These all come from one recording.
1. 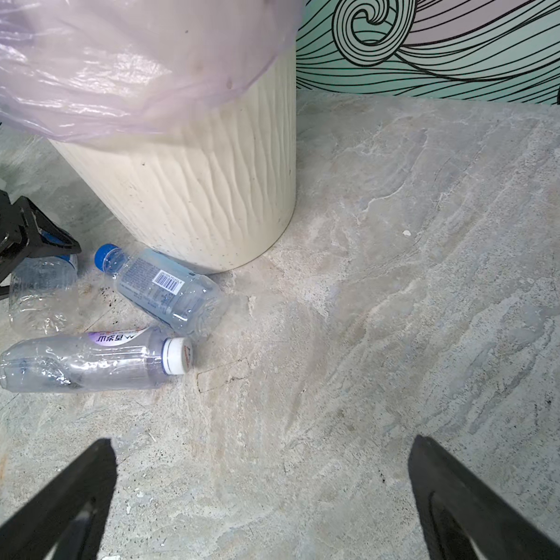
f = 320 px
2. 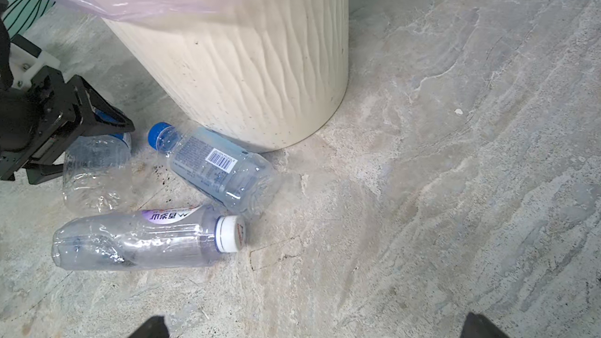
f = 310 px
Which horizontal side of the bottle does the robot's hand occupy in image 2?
right
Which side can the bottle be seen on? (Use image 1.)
left
